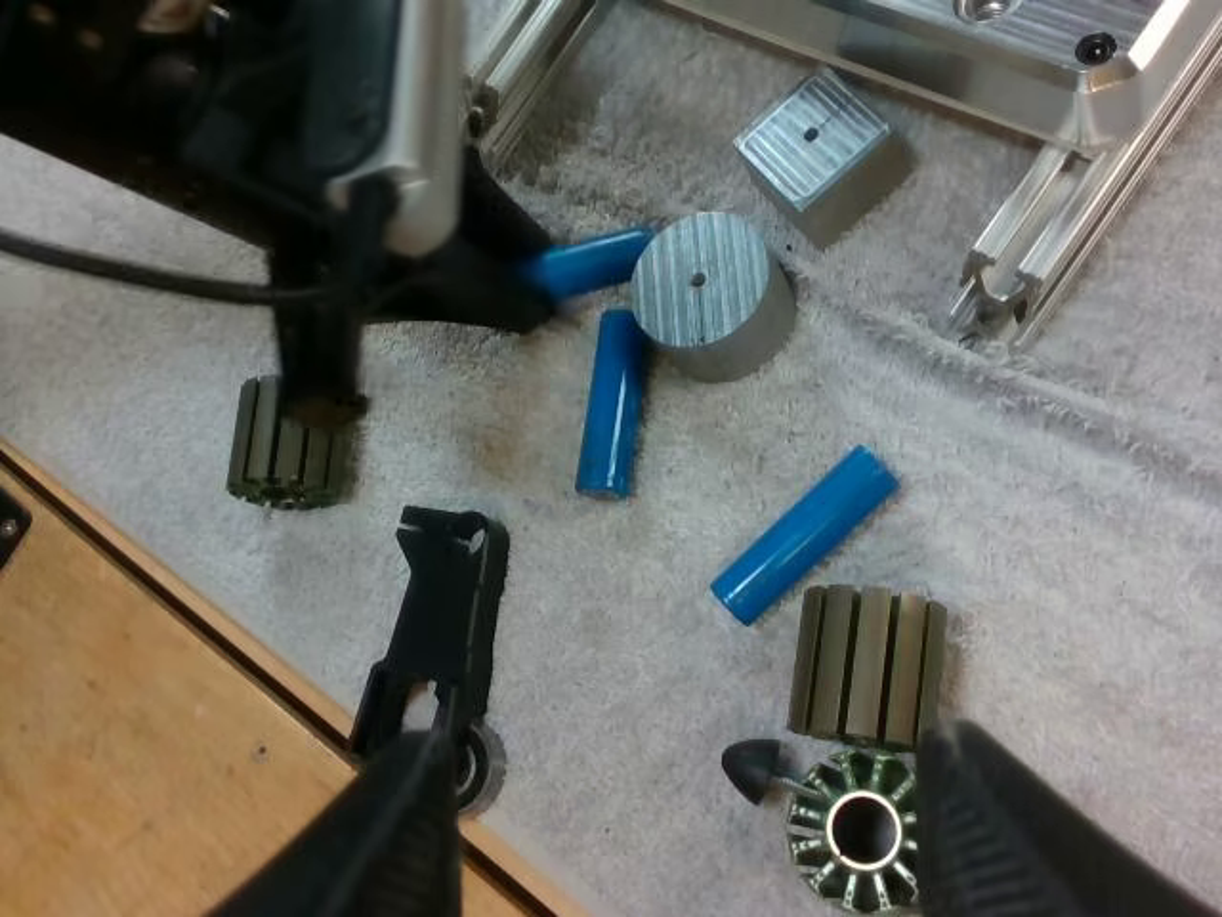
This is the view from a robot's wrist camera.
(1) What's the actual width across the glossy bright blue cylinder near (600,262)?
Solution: 0.017 meters
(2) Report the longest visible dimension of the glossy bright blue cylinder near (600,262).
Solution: 0.041 meters
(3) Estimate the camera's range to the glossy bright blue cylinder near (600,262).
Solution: 0.411 meters
